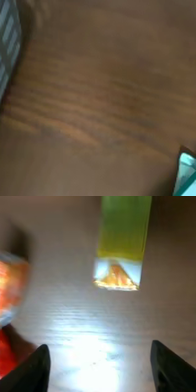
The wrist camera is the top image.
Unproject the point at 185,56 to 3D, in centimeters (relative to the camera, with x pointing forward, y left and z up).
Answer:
(41.8, -9.2, 4.4)

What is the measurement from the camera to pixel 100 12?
43.4cm

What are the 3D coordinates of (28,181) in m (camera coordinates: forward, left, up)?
(0.382, 0.064, -0.079)

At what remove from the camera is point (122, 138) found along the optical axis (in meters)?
0.393

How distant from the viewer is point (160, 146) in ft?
1.277

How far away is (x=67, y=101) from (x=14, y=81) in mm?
56

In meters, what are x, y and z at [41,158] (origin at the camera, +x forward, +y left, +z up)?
(0.389, 0.053, -0.058)

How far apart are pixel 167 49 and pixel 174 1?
0.186 ft

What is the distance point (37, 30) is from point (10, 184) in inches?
6.20

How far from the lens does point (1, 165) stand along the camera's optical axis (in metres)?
0.387

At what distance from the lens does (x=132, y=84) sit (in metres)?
0.409

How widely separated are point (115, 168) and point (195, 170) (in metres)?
0.078

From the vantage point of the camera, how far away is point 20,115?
0.402m

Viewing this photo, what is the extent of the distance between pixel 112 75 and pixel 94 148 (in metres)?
0.077

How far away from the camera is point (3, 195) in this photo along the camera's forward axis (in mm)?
379

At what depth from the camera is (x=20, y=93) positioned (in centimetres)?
40.9

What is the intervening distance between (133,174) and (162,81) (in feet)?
0.326

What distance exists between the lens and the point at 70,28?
429 mm
